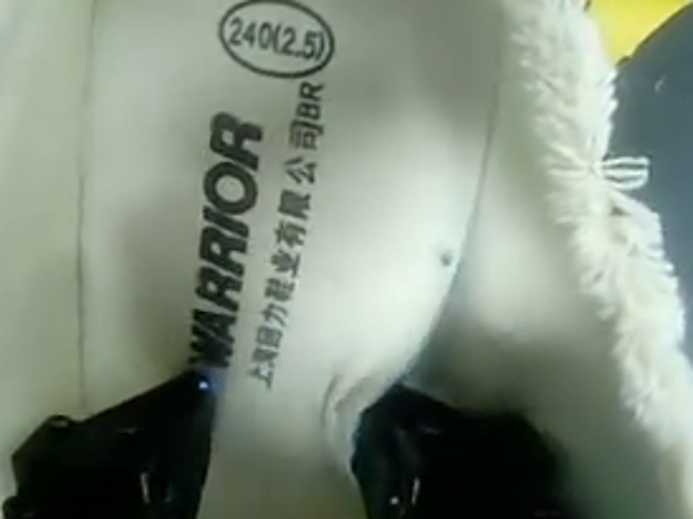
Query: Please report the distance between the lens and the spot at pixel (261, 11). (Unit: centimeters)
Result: 7.4 centimeters
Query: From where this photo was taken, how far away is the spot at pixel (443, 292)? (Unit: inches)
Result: 3.5 inches
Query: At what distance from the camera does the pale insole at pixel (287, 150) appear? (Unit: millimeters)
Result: 83 millimeters
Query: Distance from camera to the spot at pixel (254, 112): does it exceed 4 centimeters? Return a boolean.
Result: True
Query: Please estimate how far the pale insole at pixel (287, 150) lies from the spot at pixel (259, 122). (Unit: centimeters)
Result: 0.6 centimeters
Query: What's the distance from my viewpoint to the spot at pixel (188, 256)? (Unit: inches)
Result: 3.5 inches
